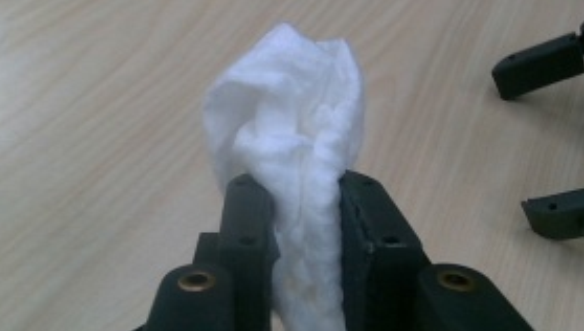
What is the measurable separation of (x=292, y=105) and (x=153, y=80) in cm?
13.7

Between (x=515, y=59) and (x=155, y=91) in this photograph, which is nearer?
(x=155, y=91)

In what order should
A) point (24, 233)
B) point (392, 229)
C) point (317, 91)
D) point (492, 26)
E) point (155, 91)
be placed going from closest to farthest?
1. point (392, 229)
2. point (317, 91)
3. point (24, 233)
4. point (155, 91)
5. point (492, 26)

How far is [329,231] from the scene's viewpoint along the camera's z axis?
94 millimetres

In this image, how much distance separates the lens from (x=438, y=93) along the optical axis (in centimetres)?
25.3

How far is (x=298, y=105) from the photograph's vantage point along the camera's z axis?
0.106m

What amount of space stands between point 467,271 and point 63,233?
5.72 inches

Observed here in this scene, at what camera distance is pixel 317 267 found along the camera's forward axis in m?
0.094

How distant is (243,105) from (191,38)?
0.509 ft

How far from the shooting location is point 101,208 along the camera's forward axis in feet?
0.569

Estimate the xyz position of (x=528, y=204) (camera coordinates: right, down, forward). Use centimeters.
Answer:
(9.6, 1.6, 19.3)

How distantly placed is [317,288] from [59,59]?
19.0 cm

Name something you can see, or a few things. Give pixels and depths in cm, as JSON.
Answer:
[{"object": "white tissue", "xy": [289, 153], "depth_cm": 9.8}]

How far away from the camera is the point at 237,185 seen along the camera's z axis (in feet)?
0.319

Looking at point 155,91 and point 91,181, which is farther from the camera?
point 155,91

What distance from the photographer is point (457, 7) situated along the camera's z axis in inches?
12.14

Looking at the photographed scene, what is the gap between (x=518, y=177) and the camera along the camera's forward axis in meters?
0.225

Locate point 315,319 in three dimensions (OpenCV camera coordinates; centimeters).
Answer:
(0.5, 3.2, 9.3)
